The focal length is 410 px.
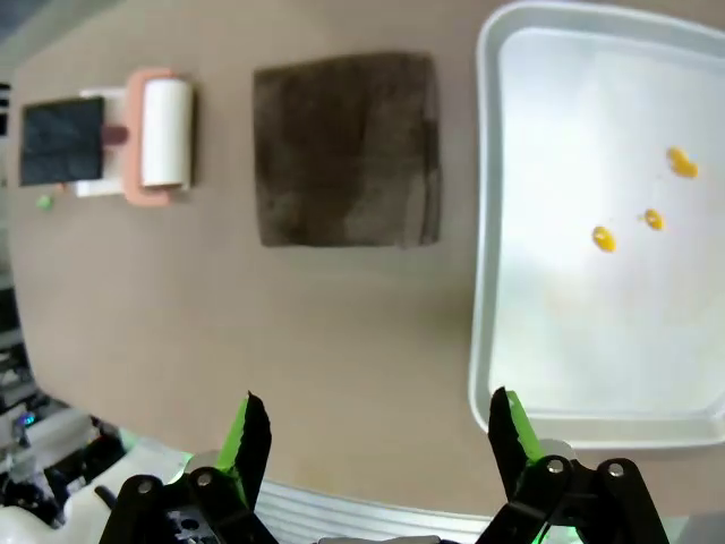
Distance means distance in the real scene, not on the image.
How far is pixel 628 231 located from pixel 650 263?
0.034 m

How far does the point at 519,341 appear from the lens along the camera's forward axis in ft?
1.056

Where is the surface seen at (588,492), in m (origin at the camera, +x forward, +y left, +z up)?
(0.081, -0.055, -0.051)

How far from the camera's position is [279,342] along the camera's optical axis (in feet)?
1.297

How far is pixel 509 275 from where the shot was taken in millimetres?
316

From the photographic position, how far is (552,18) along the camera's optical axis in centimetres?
25.7

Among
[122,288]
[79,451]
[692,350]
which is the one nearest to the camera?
[692,350]

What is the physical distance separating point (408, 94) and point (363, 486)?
1.243 feet

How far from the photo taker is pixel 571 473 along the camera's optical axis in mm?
84

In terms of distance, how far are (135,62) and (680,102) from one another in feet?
1.863

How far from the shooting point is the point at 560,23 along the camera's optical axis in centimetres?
25.9

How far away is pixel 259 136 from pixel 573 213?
0.279 meters

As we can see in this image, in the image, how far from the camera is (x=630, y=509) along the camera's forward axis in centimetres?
6.8

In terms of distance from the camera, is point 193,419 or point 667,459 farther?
point 193,419

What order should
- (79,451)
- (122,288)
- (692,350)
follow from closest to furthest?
1. (692,350)
2. (122,288)
3. (79,451)

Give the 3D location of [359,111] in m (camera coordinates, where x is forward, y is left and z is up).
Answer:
(0.322, 0.002, 0.140)

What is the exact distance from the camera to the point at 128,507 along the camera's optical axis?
0.078 m

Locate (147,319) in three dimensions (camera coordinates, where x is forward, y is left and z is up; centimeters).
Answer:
(44.7, 25.6, -4.5)

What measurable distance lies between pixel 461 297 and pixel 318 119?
7.60 inches

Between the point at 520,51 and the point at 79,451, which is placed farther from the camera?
the point at 79,451

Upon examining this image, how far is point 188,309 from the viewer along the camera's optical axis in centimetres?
42.4

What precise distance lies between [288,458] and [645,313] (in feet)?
1.256

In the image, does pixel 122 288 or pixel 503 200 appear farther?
pixel 122 288
